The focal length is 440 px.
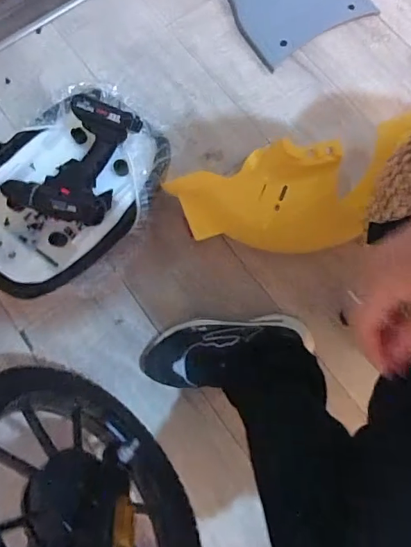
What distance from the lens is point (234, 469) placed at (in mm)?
788

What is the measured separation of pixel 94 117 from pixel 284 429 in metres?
0.519

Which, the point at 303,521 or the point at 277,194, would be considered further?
the point at 277,194

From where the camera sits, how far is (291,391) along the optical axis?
2.172ft

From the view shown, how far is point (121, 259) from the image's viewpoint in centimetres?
82.4

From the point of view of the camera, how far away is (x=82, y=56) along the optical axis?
0.872m

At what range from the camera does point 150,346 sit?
814 mm

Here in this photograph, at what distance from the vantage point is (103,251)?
0.748m

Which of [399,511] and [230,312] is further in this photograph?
[230,312]

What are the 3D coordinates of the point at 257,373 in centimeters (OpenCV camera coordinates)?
(7.6, 13.8, 69.7)

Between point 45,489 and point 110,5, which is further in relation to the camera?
point 110,5

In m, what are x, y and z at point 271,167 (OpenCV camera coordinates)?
(0.107, -0.174, 0.693)

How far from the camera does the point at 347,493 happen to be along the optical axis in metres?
0.525

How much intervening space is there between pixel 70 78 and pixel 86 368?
1.886 ft

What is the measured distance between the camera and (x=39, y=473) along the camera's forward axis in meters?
0.583

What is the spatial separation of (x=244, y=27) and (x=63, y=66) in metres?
0.405

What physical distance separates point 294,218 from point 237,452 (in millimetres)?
394

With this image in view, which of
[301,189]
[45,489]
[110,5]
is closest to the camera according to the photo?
[45,489]

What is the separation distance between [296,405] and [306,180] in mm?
333

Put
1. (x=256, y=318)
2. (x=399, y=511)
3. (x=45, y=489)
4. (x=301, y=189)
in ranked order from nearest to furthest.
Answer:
1. (x=399, y=511)
2. (x=45, y=489)
3. (x=301, y=189)
4. (x=256, y=318)

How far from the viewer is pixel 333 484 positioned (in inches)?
21.22

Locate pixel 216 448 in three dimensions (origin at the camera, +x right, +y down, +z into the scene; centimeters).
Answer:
(1.8, 27.5, 79.9)

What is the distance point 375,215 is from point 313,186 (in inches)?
5.56
